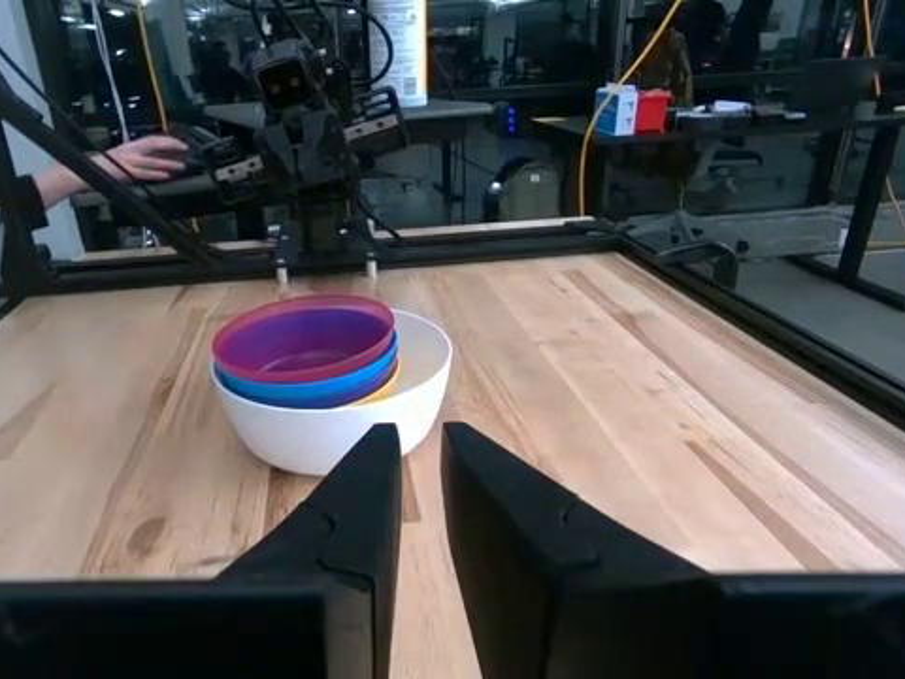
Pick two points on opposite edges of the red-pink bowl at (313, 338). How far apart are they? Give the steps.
Physical size ≈ 11.7 cm
Opposite edges: (213, 349), (393, 329)
Size in the image = sqrt((393 - 213)^2 + (349 - 329)^2) = 181 px
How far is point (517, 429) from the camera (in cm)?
41.8
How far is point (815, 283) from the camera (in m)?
3.121
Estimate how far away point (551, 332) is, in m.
0.560
